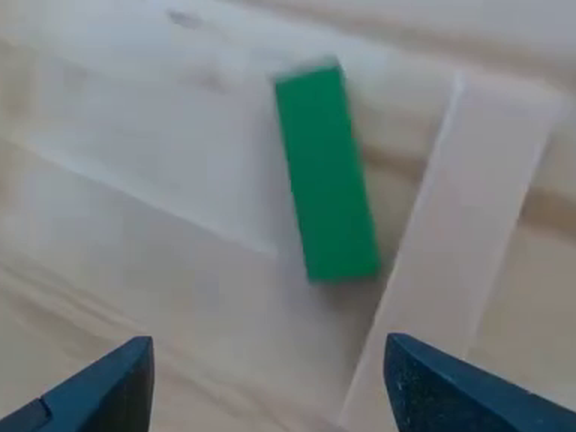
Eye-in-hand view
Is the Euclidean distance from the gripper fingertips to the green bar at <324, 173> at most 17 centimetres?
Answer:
yep
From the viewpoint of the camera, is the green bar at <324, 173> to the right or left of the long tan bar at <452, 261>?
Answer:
left
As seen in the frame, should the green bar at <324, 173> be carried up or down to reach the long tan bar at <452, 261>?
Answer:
down
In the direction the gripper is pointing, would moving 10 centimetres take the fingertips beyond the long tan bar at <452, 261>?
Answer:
yep
